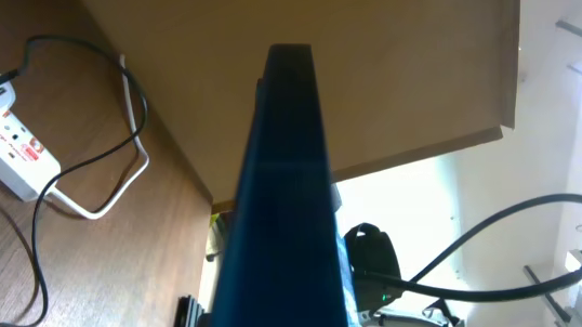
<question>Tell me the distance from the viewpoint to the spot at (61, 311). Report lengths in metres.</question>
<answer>0.424 metres</answer>
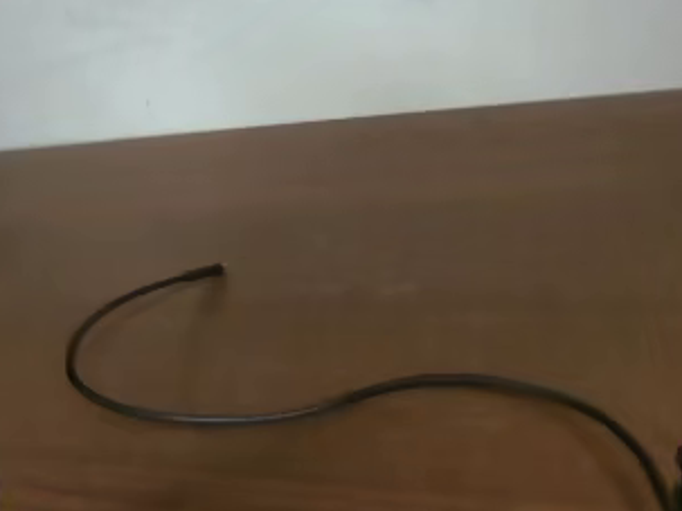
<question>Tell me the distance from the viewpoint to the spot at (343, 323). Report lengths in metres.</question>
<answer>0.404 metres</answer>
